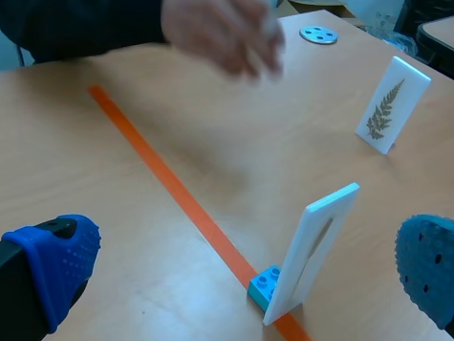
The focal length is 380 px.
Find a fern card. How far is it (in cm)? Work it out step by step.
Location: (390, 106)
Edges: (367, 142), (413, 67)
Size in the image = √((413 − 367)² + (142 − 67)²) = 88 px
Physical size ≈ 10.9 cm
Distance = focal length × physical size / size in the image = 380 × 10.9 / 88 = 47.1 cm
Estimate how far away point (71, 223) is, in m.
0.097
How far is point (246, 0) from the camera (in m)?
0.361
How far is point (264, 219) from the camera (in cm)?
41.0
